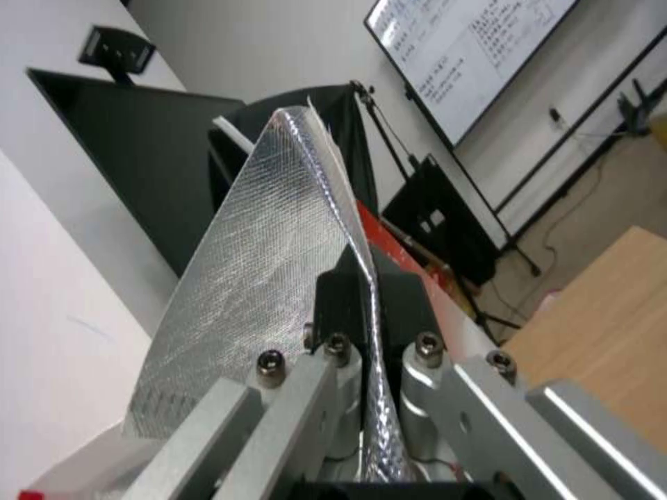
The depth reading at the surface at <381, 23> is 6.9 ft.
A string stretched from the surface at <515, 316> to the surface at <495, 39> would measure 4.1 ft.
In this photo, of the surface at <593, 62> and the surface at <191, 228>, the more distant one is the surface at <593, 62>.
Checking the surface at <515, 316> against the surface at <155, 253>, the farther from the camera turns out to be the surface at <515, 316>.
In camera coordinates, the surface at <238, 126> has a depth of 3.7 ft.
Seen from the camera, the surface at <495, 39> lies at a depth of 6.6 ft.
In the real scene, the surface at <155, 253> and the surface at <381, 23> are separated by 5.8 ft, point to point.
